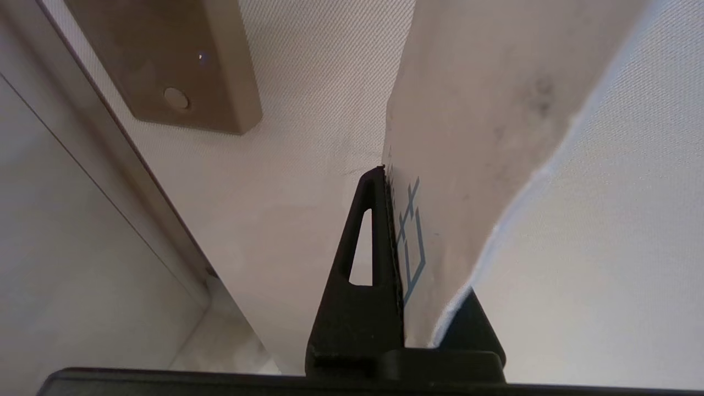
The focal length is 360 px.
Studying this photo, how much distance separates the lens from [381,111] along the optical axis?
19.3cm

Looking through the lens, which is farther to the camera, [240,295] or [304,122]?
[240,295]

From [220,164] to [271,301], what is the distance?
0.257 metres

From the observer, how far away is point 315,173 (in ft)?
0.811

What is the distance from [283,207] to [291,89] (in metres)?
0.115

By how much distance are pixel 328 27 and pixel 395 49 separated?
33 millimetres

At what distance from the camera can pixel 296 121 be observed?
215mm

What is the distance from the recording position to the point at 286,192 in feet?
0.895

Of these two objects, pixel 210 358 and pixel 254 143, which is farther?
pixel 210 358

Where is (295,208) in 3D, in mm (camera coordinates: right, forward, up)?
(-47, 287, -7)

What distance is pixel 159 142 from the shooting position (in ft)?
0.850

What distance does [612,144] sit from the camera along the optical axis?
0.570ft

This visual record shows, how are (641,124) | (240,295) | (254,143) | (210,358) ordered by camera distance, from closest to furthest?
(641,124) < (254,143) < (240,295) < (210,358)

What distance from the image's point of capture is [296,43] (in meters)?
0.175

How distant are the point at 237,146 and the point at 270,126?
0.121 ft

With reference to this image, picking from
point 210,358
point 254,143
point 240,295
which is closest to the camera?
point 254,143

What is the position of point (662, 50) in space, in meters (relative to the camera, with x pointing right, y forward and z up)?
(0.122, 0.139, 0.059)

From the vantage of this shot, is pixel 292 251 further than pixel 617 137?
Yes

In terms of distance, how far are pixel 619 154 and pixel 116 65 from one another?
0.263 meters

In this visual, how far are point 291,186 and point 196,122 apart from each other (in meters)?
0.083

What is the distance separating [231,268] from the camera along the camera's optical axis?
407 mm

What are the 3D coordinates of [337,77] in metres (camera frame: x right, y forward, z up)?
(-0.008, 0.184, 0.063)

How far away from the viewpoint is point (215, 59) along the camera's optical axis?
16.9 cm
